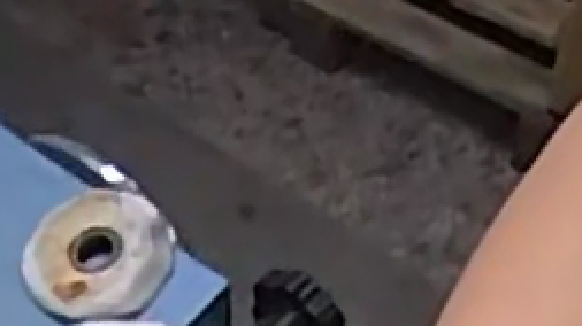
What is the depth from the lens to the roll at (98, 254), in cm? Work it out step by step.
Edges: (21, 254), (174, 254)
Real size parallel to the image plane ≈ 7.9 cm
Apparent size = 174 - 21 = 153 px
Focal length ≈ 1370 px
Distance = focal length × real size / apparent size = 1370 × 7.9 / 153 = 70.7 cm
